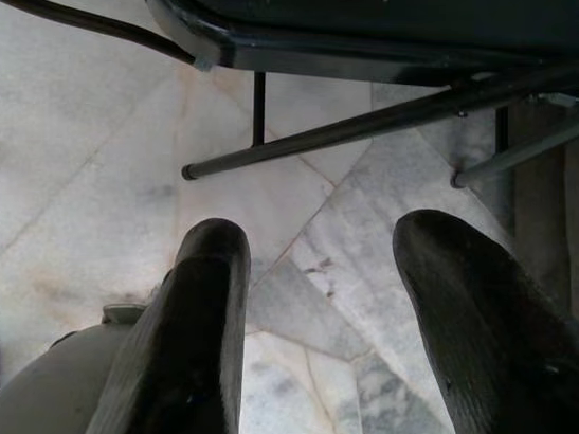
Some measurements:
sensor-to-pixel [341, 164] distance: 69.5 cm.
sensor-to-black chair at [377, 22] distance: 26.5 cm.
sensor-to-pixel [47, 328] distance: 61.0 cm.
sensor-to-pixel [26, 31] distance: 61.0 cm.
sensor-to-pixel [506, 73] distance: 29.1 cm.
